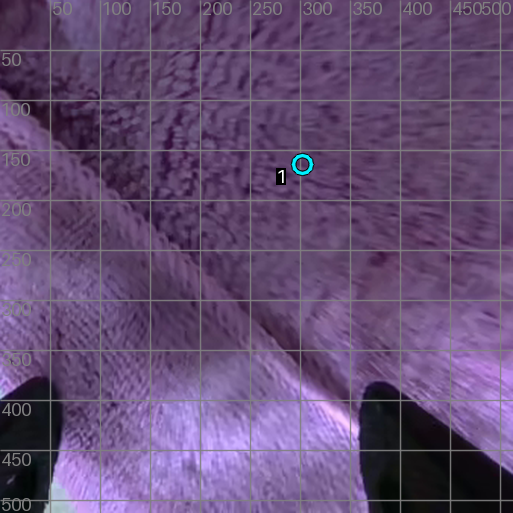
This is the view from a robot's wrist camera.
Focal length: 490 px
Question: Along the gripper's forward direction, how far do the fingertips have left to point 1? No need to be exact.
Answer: ~4 cm

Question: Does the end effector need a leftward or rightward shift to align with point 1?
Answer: right

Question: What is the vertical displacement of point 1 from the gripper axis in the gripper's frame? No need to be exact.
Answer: 4 cm up

